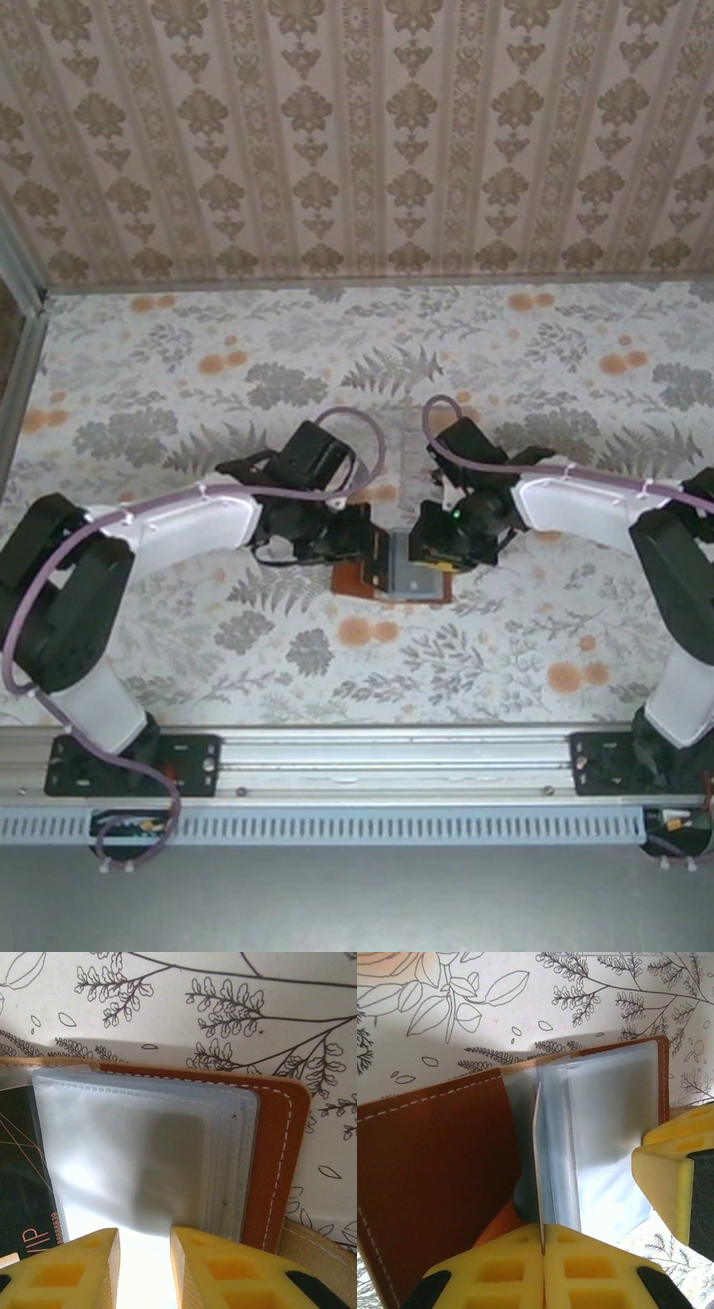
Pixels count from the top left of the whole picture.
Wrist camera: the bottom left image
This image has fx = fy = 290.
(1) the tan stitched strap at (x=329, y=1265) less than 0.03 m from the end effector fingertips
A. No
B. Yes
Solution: A
